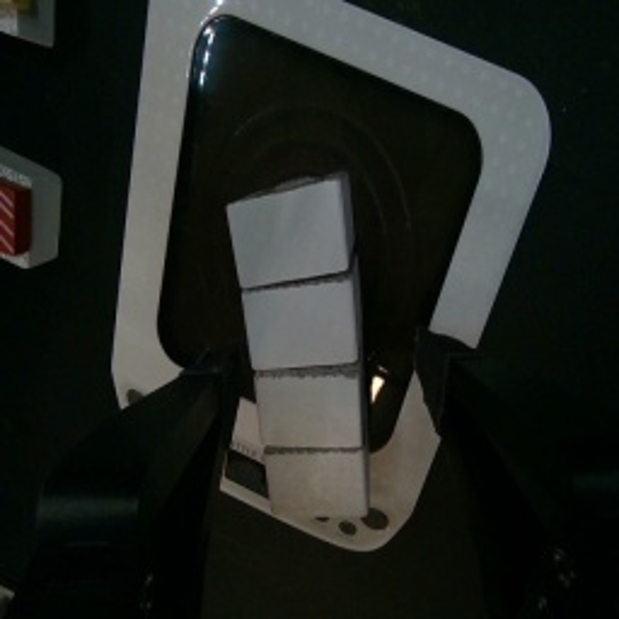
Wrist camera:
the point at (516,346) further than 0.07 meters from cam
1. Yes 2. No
1.

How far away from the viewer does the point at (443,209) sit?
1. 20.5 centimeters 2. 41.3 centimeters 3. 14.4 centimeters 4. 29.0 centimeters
3.

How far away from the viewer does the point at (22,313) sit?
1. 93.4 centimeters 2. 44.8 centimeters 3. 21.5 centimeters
3.

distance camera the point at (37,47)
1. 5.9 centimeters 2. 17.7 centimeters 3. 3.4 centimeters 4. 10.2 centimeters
2.

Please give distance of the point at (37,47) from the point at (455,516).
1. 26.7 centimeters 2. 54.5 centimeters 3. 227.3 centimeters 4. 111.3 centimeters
1.

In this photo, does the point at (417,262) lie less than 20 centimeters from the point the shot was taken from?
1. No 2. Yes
2.

